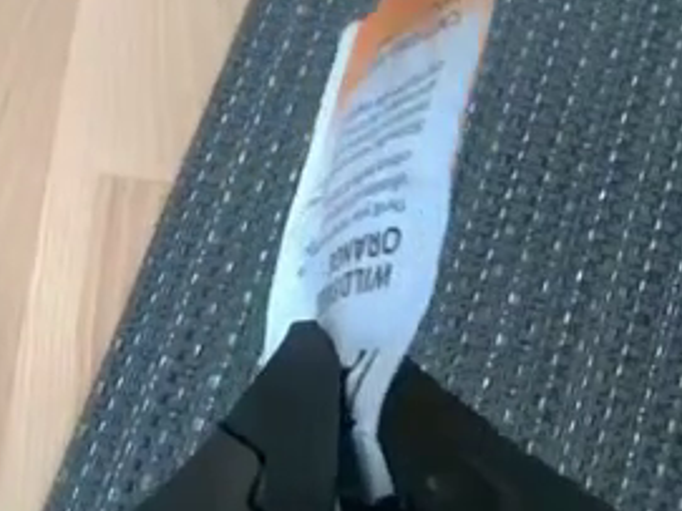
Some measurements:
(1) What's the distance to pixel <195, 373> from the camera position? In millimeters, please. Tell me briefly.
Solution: The range from the camera to pixel <195, 373> is 183 mm.
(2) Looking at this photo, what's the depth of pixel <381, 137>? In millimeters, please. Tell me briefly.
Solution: The range from the camera to pixel <381, 137> is 114 mm.
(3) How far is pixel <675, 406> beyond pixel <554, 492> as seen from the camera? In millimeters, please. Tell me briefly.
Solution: The extra depth of pixel <675, 406> over pixel <554, 492> is 127 mm.
